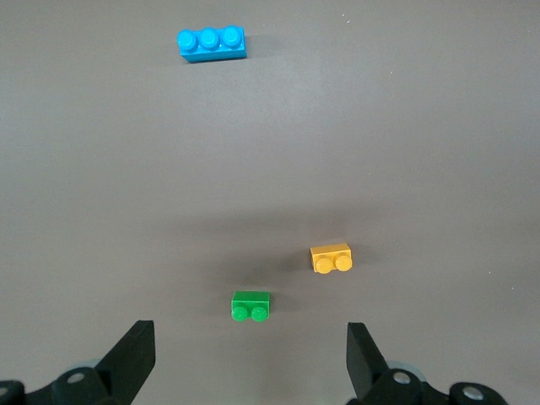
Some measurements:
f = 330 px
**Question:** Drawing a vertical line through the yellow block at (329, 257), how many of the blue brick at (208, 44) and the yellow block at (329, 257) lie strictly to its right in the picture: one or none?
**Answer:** None

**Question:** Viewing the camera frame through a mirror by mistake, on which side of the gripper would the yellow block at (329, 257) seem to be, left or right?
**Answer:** Left

